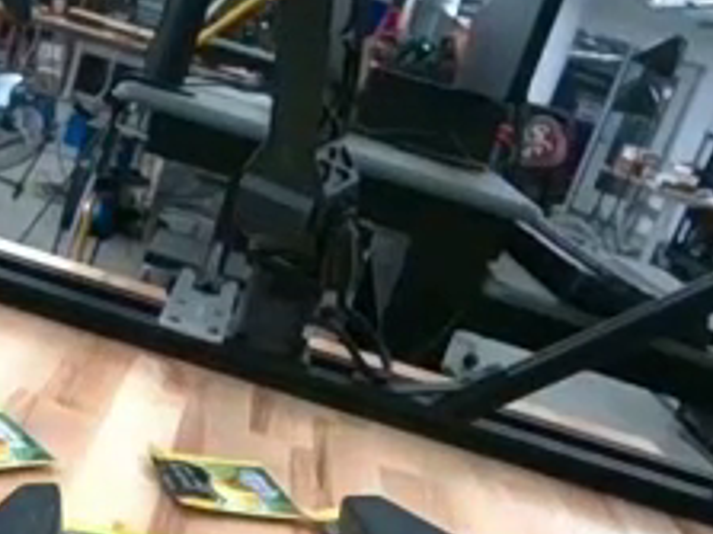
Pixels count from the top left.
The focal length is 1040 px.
Prompt: how far away is the spot at 228,321 from the camera in this shot
Use inches. Format: JSON
Response: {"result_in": 33}

Prompt: Who is nearer to the camera, the spot at 532,263 or the spot at 298,327? Format: JSON
Response: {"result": "spot at 298,327"}

Prompt: Camera distance of the spot at 263,382? Use inches. Format: JSON
Response: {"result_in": 31}

Prompt: What's the straight distance from the spot at 206,43 over to the spot at 228,321? Use inches. Format: JSON
Response: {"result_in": 22}

Prompt: Find out if the spot at 206,43 is farther than 110 inches from the camera
Format: JSON
Response: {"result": false}

